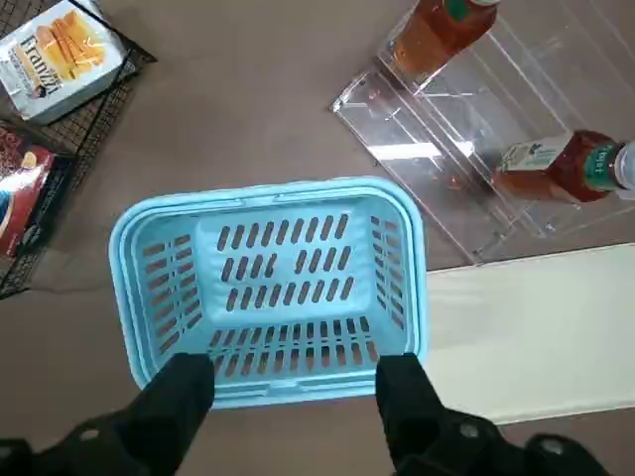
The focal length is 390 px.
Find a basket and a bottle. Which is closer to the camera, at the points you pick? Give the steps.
Basket: at (292, 282), depth ≈ 57.7 cm
Bottle: at (578, 166), depth ≈ 33.9 cm
Depths: 33.9 < 57.7
Closer to the camera: bottle
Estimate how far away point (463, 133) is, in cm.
54.7
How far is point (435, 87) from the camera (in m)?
0.54
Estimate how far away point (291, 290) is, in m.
0.58
